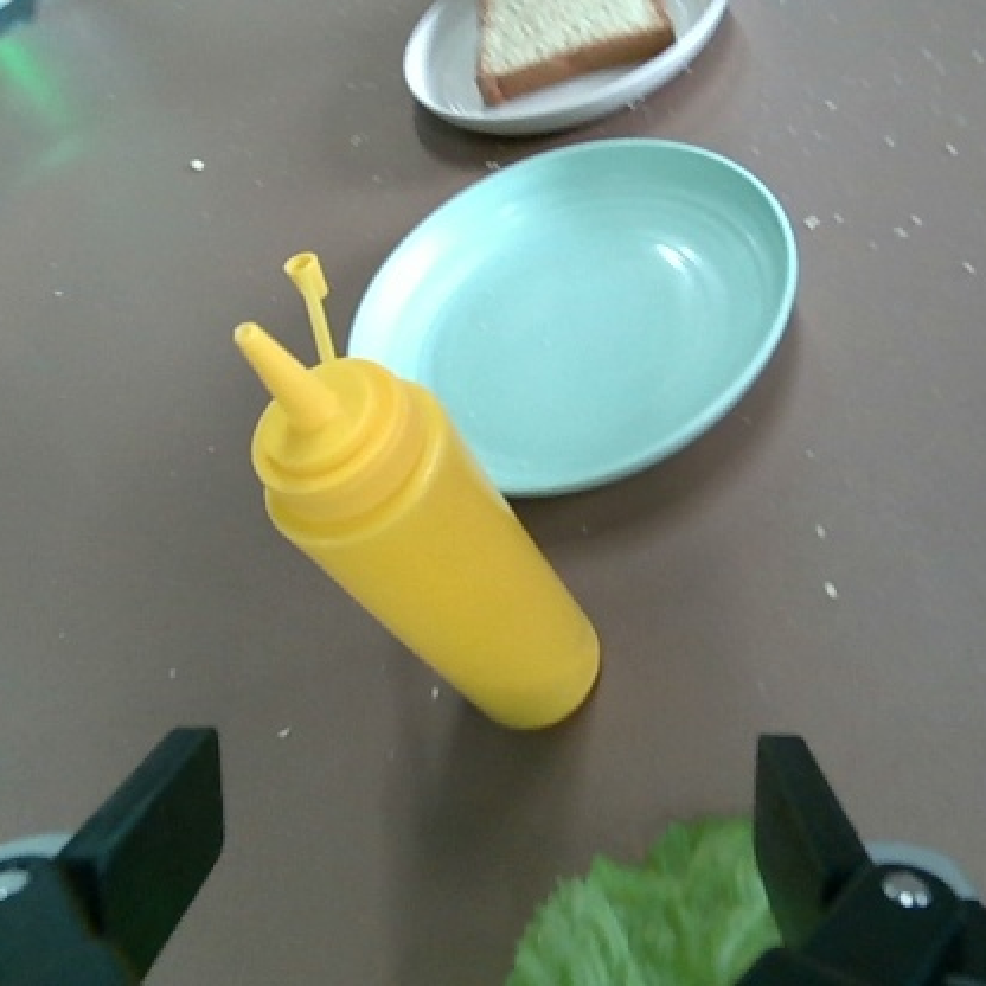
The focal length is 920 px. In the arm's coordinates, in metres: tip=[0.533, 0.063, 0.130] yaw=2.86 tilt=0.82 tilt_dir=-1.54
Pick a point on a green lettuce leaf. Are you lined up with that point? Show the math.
Green lettuce leaf: pixel (676, 920)
Where the gripper would land if it went straight down: (657, 885)
Error right in the image ≈ 0.006 m
Error up in the image ≈ -0.010 m
Image right, in the arm's axes = (cos(yaw), sin(yaw)) = (cos(2.86), sin(2.86)) = (-0.961, 0.278)
Image up, in the arm's axes = (-sin(yaw), cos(yaw)) = (-0.278, -0.961)
Move = error right × image right + error up × image up = 0.006 × (-0.961, 0.278) + (-0.010) × (-0.278, -0.961) = (-0.003, 0.011) m
Goal = tip + move = (0.533, 0.063) + (-0.003, 0.011) = (0.530, 0.074) m
Distance to move = √((-0.003)² + 0.011²) = 0.011 m
Lined up (within 0.02 m)? 0.011 < 0.02, so yes
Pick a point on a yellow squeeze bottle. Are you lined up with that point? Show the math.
Yellow squeeze bottle: pixel (380, 494)
Where the gripper would land if it went straight down: (657, 885)
Error right in the image ≈ -0.026 m
Error up in the image ≈ 0.057 m
Image right, in the arm's axes = (cos(yaw), sin(yaw)) = (cos(2.86), sin(2.86)) = (-0.961, 0.278)
Image up, in the arm's axes = (-sin(yaw), cos(yaw)) = (-0.278, -0.961)
Move = error right × image right + error up × image up = -0.026 × (-0.961, 0.278) + 0.057 × (-0.278, -0.961) = (0.009, -0.062) m
Goal = tip + move = (0.533, 0.063) + (0.009, -0.062) = (0.542, 0.001) m
Distance to move = √(0.009² + (-0.062)²) = 0.063 m
Lined up (within 0.02 m)? 0.063 ≥ 0.02, so no
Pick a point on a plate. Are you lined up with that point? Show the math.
Plate: pixel (591, 299)
Where the gripper would land if it went straight down: (657, 885)
Error right in the image ≈ -0.013 m
Error up in the image ≈ 0.242 m
Image right, in the arm's axes = (cos(yaw), sin(yaw)) = (cos(2.86), sin(2.86)) = (-0.961, 0.278)
Image up, in the arm's axes = (-sin(yaw), cos(yaw)) = (-0.278, -0.961)
Move = error right × image right + error up × image up = -0.013 × (-0.961, 0.278) + 0.242 × (-0.278, -0.961) = (-0.055, -0.236) m
Goal = tip + move = (0.533, 0.063) + (-0.055, -0.236) = (0.478, -0.173) m
Distance to move = √((-0.055)² + (-0.236)²) = 0.242 m
Lined up (within 0.02 m)? 0.242 ≥ 0.02, so no
